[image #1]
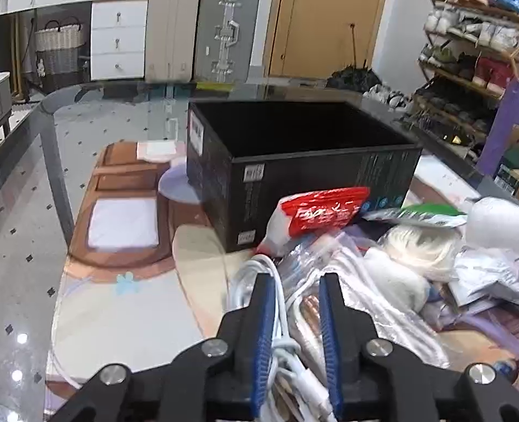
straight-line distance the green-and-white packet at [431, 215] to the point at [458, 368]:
0.129 meters
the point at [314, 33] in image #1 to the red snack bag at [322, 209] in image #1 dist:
2.586 meters
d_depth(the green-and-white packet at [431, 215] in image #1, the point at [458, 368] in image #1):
0.082 meters
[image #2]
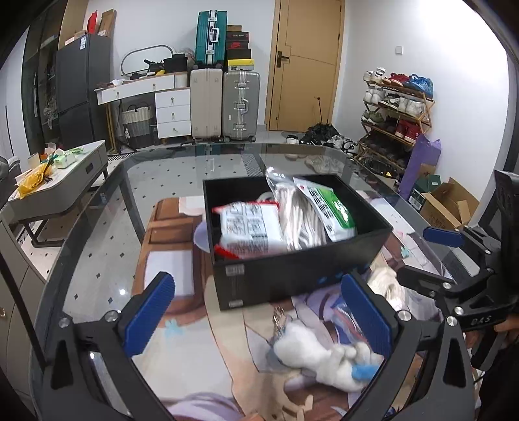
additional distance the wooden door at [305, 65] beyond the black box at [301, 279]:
1.725 meters
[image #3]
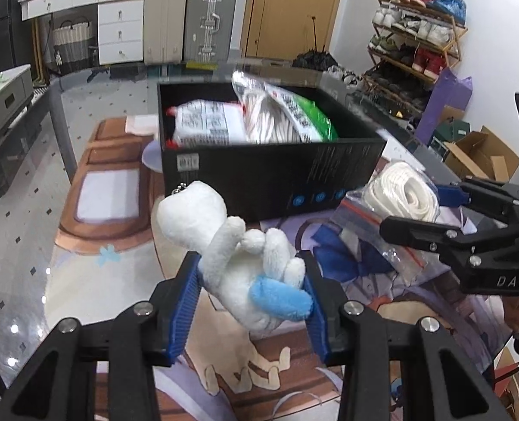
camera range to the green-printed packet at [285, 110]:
0.223 meters
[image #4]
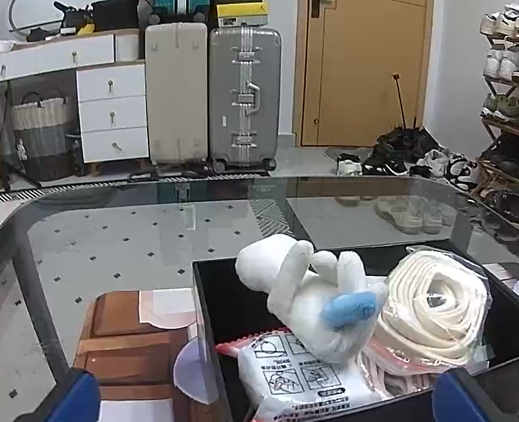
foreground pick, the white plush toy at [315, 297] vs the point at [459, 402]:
The point at [459, 402]
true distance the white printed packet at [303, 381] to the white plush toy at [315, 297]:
0.037 meters
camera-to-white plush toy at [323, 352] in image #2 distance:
0.121 meters
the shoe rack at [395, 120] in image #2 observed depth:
1.290 meters
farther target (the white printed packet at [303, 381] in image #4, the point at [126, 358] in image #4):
The point at [126, 358] in image #4
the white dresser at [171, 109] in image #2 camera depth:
1.572 meters
